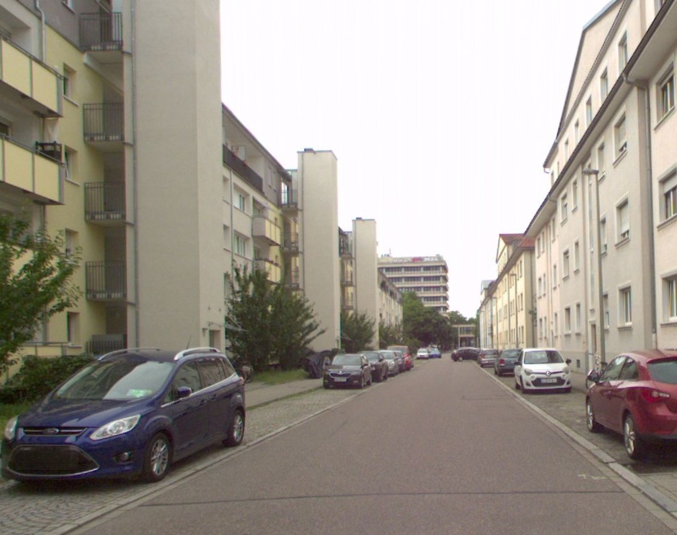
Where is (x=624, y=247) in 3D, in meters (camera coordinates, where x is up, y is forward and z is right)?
(0.78, 20.55, 10.27)

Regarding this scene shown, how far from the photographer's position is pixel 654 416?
6878 millimetres

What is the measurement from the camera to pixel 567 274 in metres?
32.5

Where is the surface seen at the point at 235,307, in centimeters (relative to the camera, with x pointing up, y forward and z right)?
(-247, 3741, -577)

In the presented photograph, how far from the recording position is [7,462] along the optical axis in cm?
746

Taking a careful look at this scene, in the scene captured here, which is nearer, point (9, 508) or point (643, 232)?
point (9, 508)

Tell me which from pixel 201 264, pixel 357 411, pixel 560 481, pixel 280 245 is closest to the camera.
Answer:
pixel 560 481

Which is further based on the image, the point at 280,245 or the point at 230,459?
the point at 280,245

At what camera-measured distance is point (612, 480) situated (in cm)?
605

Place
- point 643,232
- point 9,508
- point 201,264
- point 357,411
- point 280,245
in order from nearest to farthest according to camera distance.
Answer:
1. point 9,508
2. point 357,411
3. point 643,232
4. point 201,264
5. point 280,245

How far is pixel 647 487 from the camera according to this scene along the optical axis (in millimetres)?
5613

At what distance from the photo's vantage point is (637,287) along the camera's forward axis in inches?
744

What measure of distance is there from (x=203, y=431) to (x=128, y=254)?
1467 cm

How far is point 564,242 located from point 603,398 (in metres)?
25.1

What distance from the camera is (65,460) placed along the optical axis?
24.3ft

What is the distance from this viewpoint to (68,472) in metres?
7.14

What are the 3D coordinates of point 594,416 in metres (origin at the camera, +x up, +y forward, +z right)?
(-2.45, 9.48, 4.32)

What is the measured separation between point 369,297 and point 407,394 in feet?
164

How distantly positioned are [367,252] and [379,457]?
62644 mm

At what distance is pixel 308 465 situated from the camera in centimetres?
803

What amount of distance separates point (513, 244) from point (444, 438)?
57.7m

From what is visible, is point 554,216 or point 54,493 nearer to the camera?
point 54,493

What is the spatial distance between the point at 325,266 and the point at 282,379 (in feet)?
62.4
